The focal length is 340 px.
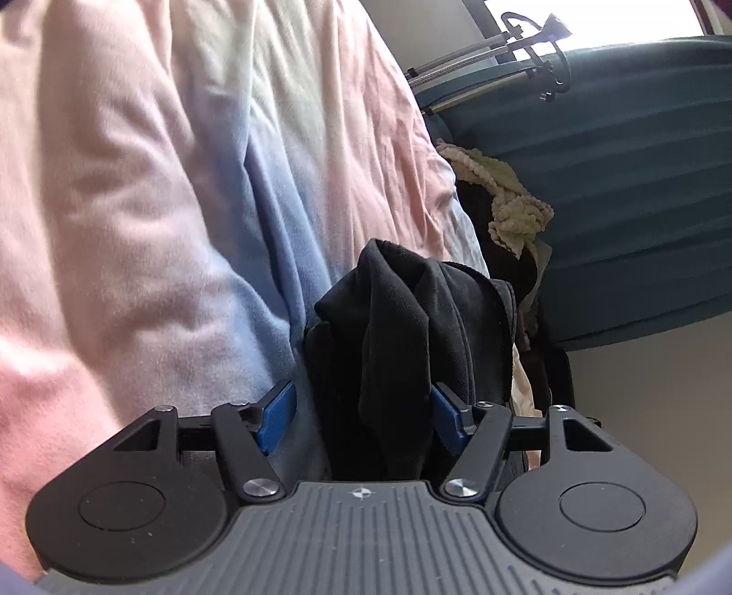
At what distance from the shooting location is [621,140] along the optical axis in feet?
3.424

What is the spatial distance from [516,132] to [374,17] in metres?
0.803

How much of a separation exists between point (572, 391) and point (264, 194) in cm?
199.5

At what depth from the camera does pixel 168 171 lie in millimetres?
126

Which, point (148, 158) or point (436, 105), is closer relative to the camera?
point (148, 158)

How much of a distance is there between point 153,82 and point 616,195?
1743 millimetres

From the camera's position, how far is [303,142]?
0.239 meters

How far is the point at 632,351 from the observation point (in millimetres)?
1617

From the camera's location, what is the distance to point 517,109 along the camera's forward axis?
3.817ft

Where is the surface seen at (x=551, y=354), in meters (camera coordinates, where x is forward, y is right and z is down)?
(1.845, 1.153, 0.287)

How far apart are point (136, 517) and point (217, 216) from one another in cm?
14.1

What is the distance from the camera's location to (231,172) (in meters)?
0.159

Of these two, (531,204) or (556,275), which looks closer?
(531,204)

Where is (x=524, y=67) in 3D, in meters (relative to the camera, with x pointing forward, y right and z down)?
(0.860, 0.555, -0.818)

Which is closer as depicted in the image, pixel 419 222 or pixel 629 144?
pixel 419 222

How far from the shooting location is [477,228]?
1.180 m

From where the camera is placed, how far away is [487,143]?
1.319 m

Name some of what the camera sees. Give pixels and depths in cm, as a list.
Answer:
- metal stand [503,46]: 82.7 cm
